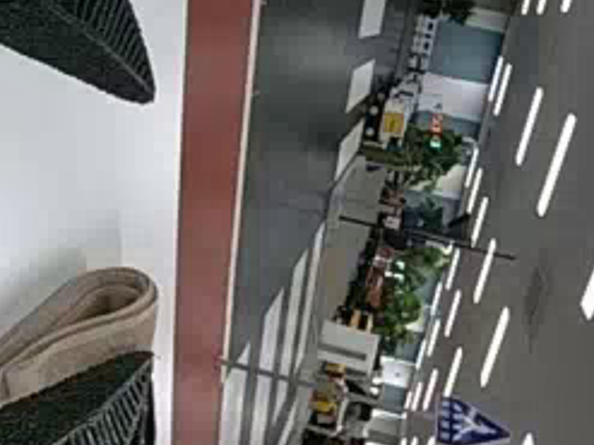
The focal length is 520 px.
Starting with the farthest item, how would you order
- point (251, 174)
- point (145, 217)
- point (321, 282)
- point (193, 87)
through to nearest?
point (321, 282), point (251, 174), point (193, 87), point (145, 217)

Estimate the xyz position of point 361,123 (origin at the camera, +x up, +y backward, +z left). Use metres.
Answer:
(1.624, -8.530, -1.090)

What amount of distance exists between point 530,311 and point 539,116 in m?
3.368

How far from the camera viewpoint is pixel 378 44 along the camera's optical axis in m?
8.168

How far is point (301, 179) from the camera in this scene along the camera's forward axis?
5135 mm

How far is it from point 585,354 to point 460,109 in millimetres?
11548

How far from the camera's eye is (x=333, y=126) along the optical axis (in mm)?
6099

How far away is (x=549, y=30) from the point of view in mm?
8352

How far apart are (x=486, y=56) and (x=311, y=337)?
10144 millimetres

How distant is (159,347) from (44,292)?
23.0cm

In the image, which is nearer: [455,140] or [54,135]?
[54,135]

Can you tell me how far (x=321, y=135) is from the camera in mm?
5511

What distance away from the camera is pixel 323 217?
6.815 metres

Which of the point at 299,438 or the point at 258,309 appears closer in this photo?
the point at 258,309

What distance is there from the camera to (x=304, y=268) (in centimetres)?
620.2

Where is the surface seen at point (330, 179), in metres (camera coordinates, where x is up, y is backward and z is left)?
(0.562, -6.776, -0.458)

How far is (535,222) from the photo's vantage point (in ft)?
21.517

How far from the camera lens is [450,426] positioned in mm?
3214

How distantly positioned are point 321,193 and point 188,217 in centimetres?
354.5

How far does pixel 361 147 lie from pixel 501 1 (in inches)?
300.07

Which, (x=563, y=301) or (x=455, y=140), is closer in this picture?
(x=563, y=301)

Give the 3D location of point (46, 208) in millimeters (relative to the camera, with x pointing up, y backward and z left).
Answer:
(10, -394, 177)

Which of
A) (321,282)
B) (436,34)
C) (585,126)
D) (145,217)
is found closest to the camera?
(145,217)
